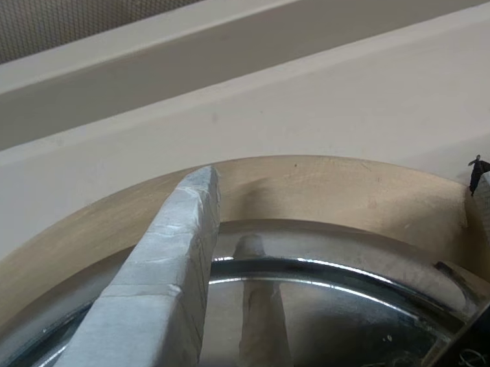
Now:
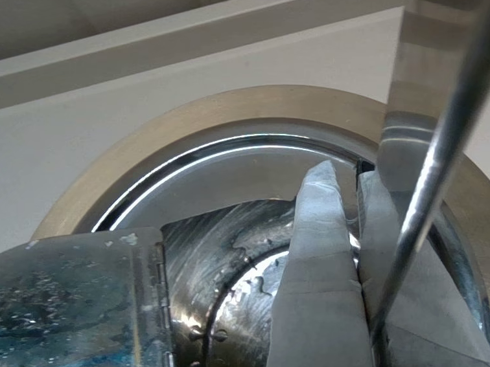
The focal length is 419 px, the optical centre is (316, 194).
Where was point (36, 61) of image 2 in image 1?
out of view
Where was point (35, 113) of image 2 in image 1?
out of view
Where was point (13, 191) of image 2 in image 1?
out of view
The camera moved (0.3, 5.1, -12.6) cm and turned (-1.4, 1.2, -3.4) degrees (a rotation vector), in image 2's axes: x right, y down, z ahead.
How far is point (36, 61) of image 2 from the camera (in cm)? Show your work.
In image 1: out of view, so can't triangulate
Depth ≈ 27.5 cm
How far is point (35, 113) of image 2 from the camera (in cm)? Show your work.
In image 1: out of view, so can't triangulate
Depth ≈ 29.4 cm
